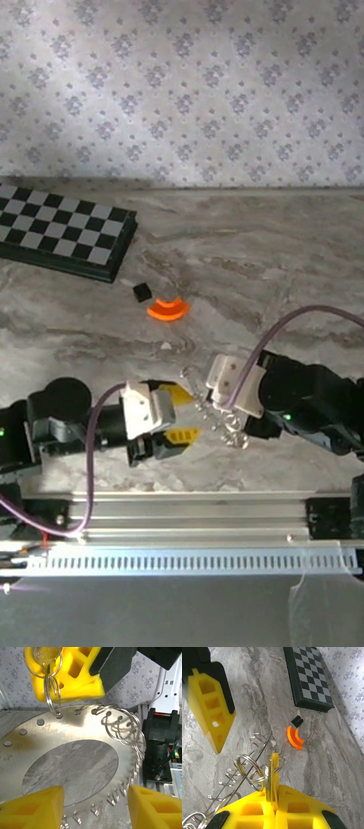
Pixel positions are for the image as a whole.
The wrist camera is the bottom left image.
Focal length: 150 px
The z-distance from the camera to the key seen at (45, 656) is 8 cm.
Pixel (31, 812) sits 7 cm from the camera.
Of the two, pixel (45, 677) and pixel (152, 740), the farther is pixel (152, 740).
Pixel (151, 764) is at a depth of 40 cm.
